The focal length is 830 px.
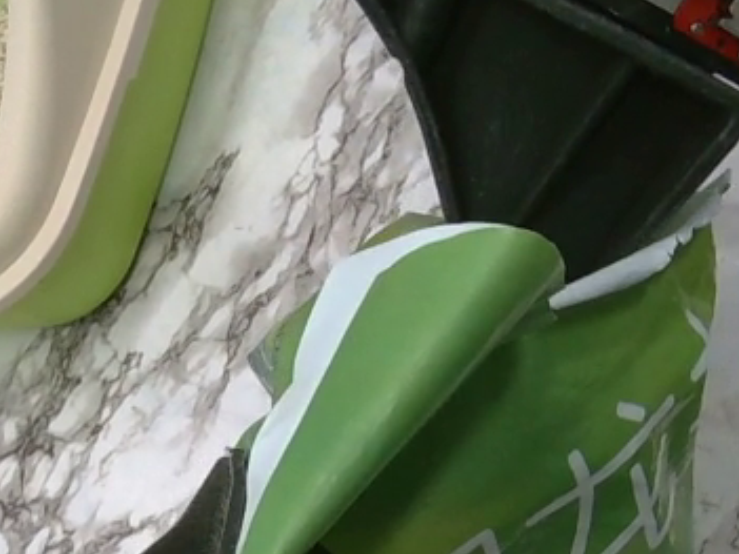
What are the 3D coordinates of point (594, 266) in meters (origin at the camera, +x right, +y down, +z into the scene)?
(0.049, -0.002, 0.188)

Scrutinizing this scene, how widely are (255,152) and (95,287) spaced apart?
4.42 inches

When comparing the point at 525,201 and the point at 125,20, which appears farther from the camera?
the point at 125,20

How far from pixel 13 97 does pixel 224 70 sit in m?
0.142

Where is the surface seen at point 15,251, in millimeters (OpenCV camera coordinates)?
(-164, -12, 371)

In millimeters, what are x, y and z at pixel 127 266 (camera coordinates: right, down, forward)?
(-132, -6, 444)

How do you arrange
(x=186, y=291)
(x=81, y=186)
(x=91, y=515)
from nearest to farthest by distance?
(x=81, y=186) → (x=91, y=515) → (x=186, y=291)

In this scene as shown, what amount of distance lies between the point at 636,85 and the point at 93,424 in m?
0.342

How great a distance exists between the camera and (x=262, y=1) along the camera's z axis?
0.495 meters

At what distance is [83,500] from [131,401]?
0.189 ft

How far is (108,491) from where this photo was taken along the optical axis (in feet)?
1.327

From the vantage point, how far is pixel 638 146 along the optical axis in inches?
6.93

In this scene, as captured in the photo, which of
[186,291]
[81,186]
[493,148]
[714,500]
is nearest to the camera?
[493,148]

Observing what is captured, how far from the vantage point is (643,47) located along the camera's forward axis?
16.0 cm

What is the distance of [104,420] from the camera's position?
42.3 centimetres

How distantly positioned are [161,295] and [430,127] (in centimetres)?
29.3

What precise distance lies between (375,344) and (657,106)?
0.103 meters

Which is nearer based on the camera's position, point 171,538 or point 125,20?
point 171,538

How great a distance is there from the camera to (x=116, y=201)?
1.362 feet

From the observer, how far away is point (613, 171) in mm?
179

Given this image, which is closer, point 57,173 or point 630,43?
point 630,43

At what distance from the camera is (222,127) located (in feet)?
1.539

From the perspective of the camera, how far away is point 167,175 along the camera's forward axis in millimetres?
471
